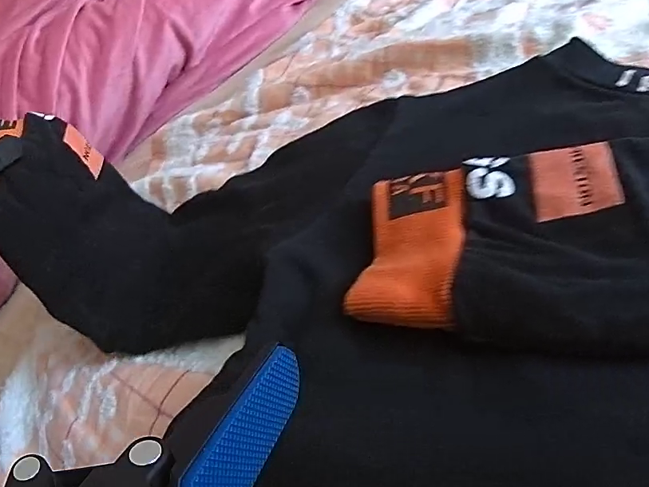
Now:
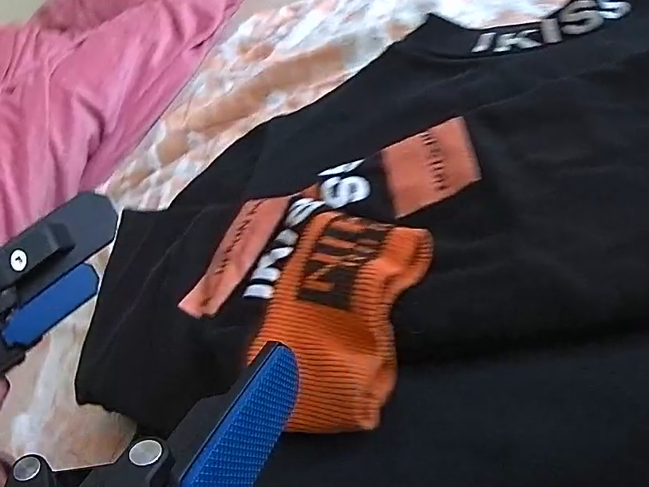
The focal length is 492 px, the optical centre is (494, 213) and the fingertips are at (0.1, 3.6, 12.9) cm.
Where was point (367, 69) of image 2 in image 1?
[507, 73]
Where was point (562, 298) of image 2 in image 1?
out of view
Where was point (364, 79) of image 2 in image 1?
[504, 82]
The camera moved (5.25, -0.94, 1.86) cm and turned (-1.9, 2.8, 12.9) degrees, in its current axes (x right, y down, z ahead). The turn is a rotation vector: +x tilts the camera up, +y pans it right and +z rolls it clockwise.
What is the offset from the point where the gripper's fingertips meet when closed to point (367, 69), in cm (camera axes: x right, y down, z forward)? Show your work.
Match in image 1: (507, 73)
Lens distortion: too large to triangulate
Depth ≈ 29.8 cm
Right of the camera ≈ -8.1 cm
Down from the camera ≈ -9.2 cm
Offset = (right, down, depth) - fingertips = (-8.1, -9.2, 29.8) - (0.1, 3.6, 12.9) = (-8.2, -12.8, 16.9) cm
Between the fingers? no
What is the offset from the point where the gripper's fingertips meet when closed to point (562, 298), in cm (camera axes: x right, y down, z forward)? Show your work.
Match in image 1: out of view, so can't triangulate
Depth ≈ 15.5 cm
Right of the camera = (x - centre x) * depth / focal length = (562 - 494) * 15.5 / 492 = 2.1 cm
Down from the camera = (y - centre y) * depth / focal length = (298 - 213) * 15.5 / 492 = 2.7 cm
Offset = (right, down, depth) - fingertips = (2.1, 2.7, 15.5) - (0.1, 3.6, 12.9) = (2.0, -0.9, 2.6) cm
Between the fingers? no
